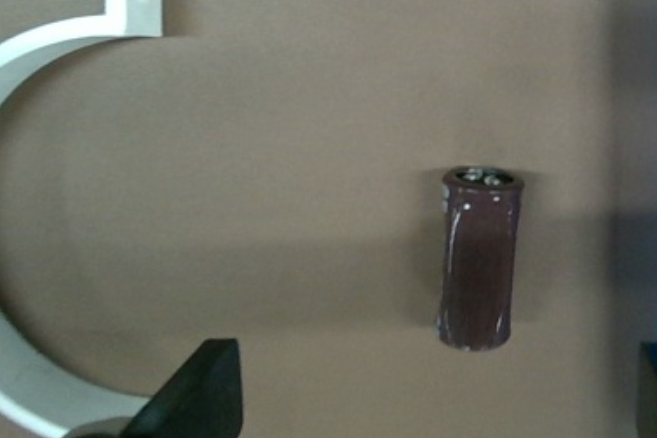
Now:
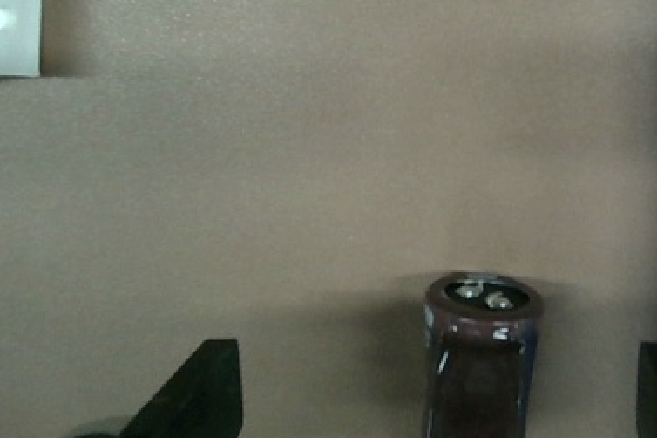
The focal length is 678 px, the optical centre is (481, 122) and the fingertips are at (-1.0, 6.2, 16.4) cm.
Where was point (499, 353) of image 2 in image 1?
[494, 213]
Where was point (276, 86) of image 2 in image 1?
[330, 38]
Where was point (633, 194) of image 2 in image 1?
[584, 109]
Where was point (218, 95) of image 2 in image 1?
[289, 46]
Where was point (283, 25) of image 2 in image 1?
out of view
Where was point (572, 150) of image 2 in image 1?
[541, 78]
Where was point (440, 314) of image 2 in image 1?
[453, 189]
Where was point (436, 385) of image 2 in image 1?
[451, 236]
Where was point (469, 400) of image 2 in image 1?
[474, 245]
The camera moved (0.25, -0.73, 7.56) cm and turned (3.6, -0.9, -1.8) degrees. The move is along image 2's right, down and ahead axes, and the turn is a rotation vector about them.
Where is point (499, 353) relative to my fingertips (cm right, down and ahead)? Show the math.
In image 1: (494, 213)
Lens distortion: small
Without the rotation = (494, 213) rotated by (-3.6, 0.9, 1.8) degrees = (501, 257)
Disparity in y = 257 - 353 = -96 px
Pixels from centre = 257 - 122 = 135 px
Depth = (focal length · move down - pixels from centre · move ahead) / disparity = (678 · (-0.73) - 135 · 7.56) / (-96) = (-494.94 - 1020.6) / (-96) = -1515.54 / (-96) = 15.8 cm
Right of the camera = (x - centre x) · depth / focal length = (499 - 481) · 15.8 / 678 = 0.4 cm
Down from the camera = (y - centre y) · depth / focal length = (353 - 122) · 15.8 / 678 = 5.4 cm
From the fingertips = (right, down, depth) - fingertips = (0.4, 5.4, 15.8) - (-1.0, 6.2, 16.4) = (1.4, -0.8, -0.6) cm
Would closing now pinch that exact spot? yes
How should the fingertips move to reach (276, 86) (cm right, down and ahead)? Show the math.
In image 1: (330, 38)
Lens distortion: small
Without the rotation = (330, 38) rotated by (-3.6, 0.9, 1.8) degrees = (344, 77)
Disparity in x = 344 - 276 = 68 px
Pixels from centre = 344 - 481 = -137 px
Depth = (focal length · move right - pixels from centre · move ahead) / disparity = (678 · 0.25 - (-137) · 7.56) / 68 = (169.5 - (-1035.72)) / 68 = 1205.22 / 68 = 17.7 cm
Right of the camera = (x - centre x) · depth / focal length = (276 - 481) · 17.7 / 678 = -5.4 cm
Down from the camera = (y - centre y) · depth / focal length = (86 - 122) · 17.7 / 678 = -0.9 cm
From the fingertips = (right, down, depth) - fingertips = (-5.4, -0.9, 17.7) - (-1.0, 6.2, 16.4) = (-4.4, -7.1, 1.3) cm
Would closing now pinch that exact spot? no
